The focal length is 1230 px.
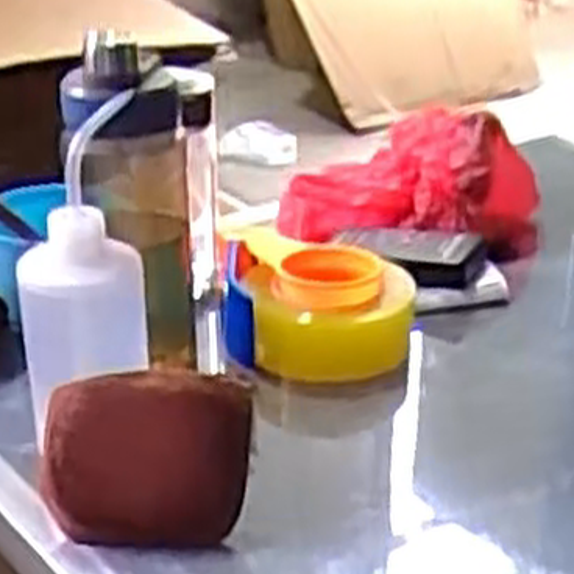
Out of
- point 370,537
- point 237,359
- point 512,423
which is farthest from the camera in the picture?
point 237,359

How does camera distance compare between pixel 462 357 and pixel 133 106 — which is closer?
pixel 133 106

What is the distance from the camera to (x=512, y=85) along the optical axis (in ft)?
9.387

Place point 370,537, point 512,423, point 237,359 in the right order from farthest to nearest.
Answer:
point 237,359
point 512,423
point 370,537

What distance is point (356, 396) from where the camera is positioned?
85.8cm

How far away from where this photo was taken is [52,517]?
0.730 meters

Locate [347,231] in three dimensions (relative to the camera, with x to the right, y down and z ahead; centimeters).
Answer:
(5.2, -4.8, 106.9)

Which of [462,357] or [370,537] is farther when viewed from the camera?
[462,357]

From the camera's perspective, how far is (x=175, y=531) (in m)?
0.723

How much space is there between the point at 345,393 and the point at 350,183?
0.286m

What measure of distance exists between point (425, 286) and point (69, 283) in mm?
356

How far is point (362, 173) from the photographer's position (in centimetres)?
108.9

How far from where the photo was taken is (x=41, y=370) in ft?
2.719

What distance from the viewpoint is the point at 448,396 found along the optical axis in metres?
0.922

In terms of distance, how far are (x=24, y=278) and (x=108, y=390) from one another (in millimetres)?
86

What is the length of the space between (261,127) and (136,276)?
187.1 cm

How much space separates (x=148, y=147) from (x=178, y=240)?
7.9 centimetres

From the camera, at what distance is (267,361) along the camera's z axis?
35.50 inches

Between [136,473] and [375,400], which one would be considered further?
[375,400]

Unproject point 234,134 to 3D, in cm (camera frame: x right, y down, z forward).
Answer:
(-10.4, -30.6, 255.0)

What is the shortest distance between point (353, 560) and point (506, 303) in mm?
370

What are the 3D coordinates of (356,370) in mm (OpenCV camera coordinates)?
(51, 61, 899)

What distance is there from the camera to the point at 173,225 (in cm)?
86.5
